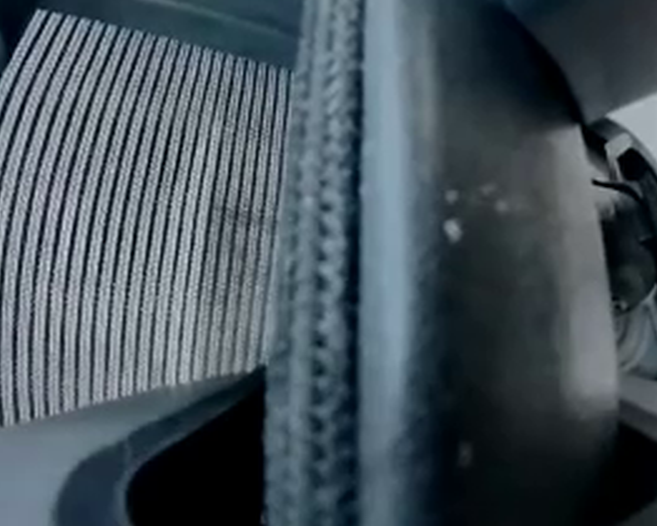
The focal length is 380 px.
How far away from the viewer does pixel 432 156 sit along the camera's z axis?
0.059m

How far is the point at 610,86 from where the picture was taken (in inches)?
2.90

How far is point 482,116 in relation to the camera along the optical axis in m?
0.063

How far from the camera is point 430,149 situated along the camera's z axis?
0.059 m

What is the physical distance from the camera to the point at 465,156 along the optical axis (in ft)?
0.200

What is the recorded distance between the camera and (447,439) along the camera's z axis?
56mm

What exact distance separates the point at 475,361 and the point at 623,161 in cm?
32.7

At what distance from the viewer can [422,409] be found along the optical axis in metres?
0.056

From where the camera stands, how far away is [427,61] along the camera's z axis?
0.060m

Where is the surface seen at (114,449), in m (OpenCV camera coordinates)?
(-0.042, 0.037, 0.070)

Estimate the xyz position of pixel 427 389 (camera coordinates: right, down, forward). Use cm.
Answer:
(1.4, 2.0, 5.6)

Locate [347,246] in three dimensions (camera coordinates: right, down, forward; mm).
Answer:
(3, -3, 66)

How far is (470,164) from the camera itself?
0.200 ft
